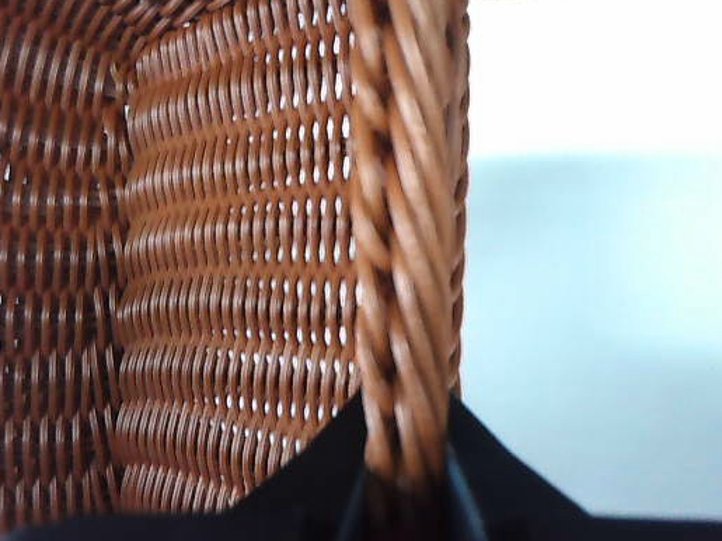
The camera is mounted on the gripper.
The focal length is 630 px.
Tell me how far into the scene the point at (220, 353) sits, measured from the camera.
=> Around 8.6 inches
how far away is the point at (516, 230) from the camera in this shot
=> Around 15.9 inches
Measure how much further back the wicker basket at (226, 247) is relative to the point at (426, 119).
=> Around 5.0 inches
how far away is the wicker basket at (226, 247) from the point at (220, 353)
=> Around 1.4 inches
camera to the point at (390, 387) longer than camera to the point at (260, 356)? Yes or no?
=> No
Looking at this photo, what's the depth of the point at (473, 478)?
=> Around 3.5 inches
how far away is the point at (431, 286) from the camera in this shot
=> Around 3.7 inches
Checking: how far is the point at (260, 356) from the point at (473, 478)?
=> Around 5.0 inches
